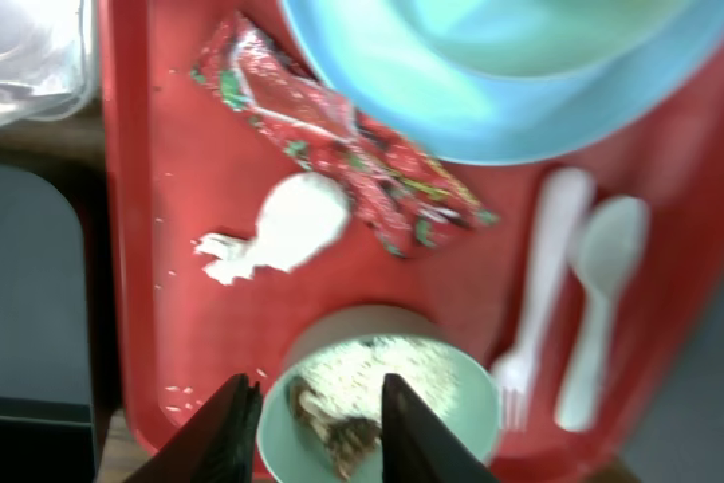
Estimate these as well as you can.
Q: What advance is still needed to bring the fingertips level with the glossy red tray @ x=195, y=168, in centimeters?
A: The glossy red tray @ x=195, y=168: 12.7 cm.
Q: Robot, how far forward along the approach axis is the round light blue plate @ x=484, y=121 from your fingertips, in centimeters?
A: 12.8 cm forward.
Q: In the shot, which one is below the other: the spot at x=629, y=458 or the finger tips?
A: The spot at x=629, y=458 appears below the finger tips in the shot.
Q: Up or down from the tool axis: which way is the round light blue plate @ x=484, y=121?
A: You'd move up.
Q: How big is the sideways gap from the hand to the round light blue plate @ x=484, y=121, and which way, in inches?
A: 2.9 in right or so.
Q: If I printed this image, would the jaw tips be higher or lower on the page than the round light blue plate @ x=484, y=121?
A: The jaw tips are lower in the image.
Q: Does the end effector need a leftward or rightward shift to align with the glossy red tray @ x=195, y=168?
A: I'd say left.
